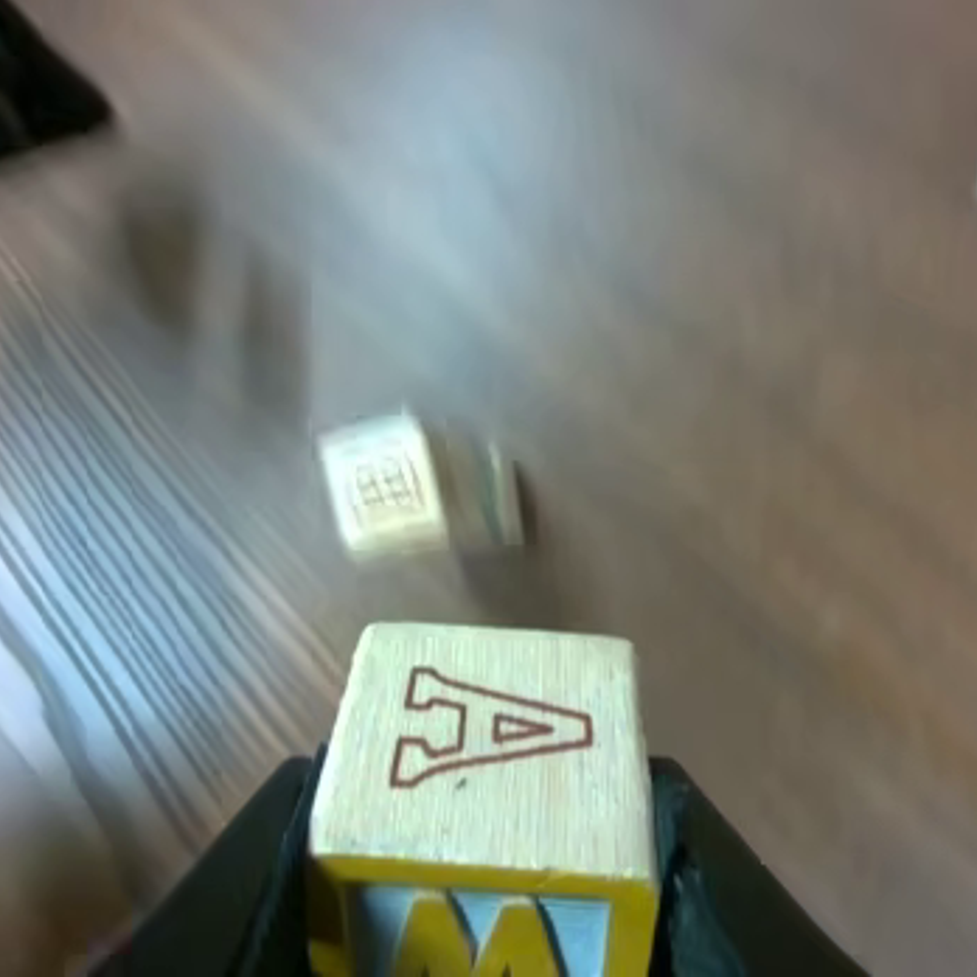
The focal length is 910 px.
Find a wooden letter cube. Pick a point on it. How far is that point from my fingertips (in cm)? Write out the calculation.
Where the fingertips would meet: at (480, 803), depth ≈ 9.5 cm
Wooden letter cube: at (481, 812), depth ≈ 7.8 cm
Ahead = object depth - fingertip depth = 7.8 - 9.5 = -1.7 cm
Right of the fingertips ≈ 0.0 cm
Down from the fingertips ≈ -0.5 cm
Distance = √(ahead² + right² + down²) = √((-1.7)² + 0.0² + (-0.5)²) = 1.8 cm
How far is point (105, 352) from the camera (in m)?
0.403
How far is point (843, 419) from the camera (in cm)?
33.0
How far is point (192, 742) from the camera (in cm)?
37.4
